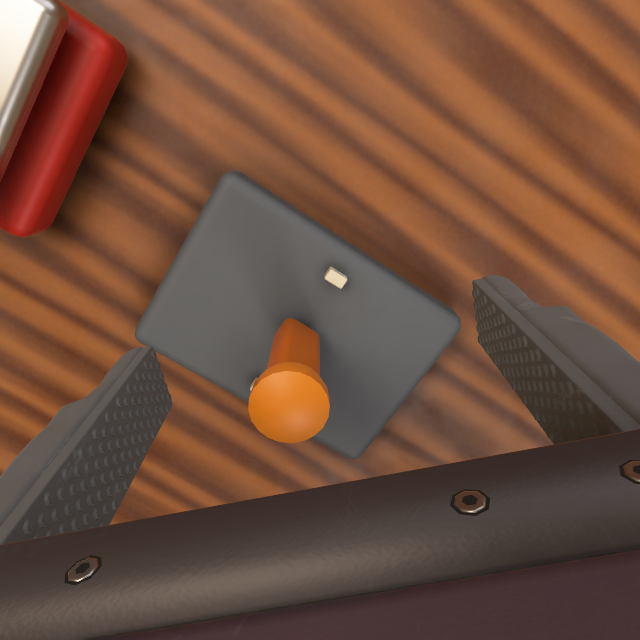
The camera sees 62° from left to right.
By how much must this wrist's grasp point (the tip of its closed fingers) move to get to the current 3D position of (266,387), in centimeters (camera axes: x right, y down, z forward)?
(-1.8, 1.6, 0.5)

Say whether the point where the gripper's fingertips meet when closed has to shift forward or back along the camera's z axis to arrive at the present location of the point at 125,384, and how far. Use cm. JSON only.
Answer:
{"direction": "back", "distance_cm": 2.7}

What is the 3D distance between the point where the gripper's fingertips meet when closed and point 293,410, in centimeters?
2.6

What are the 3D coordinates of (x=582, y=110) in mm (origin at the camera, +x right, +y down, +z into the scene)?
(124, -99, 252)

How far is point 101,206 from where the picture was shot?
0.267 meters

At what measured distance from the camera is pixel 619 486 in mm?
63

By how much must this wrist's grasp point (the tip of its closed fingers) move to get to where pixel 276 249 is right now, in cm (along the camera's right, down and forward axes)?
(-1.9, -4.2, 6.7)

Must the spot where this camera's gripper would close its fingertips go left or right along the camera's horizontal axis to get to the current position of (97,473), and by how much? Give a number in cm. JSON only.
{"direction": "left", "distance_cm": 5.5}

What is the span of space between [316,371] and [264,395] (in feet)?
0.109

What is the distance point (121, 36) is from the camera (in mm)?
241

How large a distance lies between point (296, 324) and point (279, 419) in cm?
6.8

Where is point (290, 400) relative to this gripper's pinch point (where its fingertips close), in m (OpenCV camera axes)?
(-0.009, 0.020, 0.004)

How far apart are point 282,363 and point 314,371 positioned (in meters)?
0.012

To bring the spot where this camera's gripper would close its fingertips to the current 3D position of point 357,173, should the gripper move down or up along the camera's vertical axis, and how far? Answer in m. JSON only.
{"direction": "up", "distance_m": 0.081}

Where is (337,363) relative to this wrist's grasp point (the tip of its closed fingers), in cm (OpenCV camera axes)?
(1.0, 1.4, 8.7)

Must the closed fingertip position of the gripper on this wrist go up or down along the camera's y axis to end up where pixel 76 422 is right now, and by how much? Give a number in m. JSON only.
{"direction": "down", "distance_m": 0.018}

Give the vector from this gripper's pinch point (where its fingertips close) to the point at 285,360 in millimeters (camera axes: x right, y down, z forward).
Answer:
(-12, 7, 24)

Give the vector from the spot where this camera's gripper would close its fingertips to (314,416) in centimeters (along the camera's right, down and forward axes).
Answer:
(-0.1, 2.7, 0.8)

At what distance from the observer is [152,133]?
0.255 meters

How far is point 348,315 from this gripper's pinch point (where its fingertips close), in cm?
8.0
